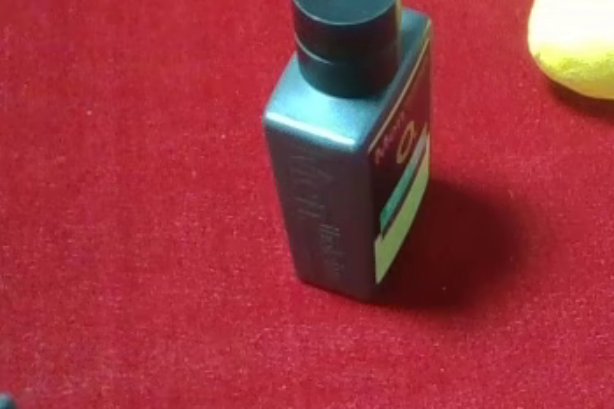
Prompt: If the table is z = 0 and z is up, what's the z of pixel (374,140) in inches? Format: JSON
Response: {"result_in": 3.7}

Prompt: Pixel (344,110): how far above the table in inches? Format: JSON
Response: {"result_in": 4.0}

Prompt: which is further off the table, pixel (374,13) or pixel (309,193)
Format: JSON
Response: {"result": "pixel (374,13)"}

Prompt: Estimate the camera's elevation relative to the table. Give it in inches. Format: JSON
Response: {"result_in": 14.0}

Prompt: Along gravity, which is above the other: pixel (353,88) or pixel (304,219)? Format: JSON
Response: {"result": "pixel (353,88)"}

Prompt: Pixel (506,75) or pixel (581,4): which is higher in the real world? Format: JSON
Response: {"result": "pixel (581,4)"}

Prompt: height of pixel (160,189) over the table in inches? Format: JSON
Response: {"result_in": 0.0}

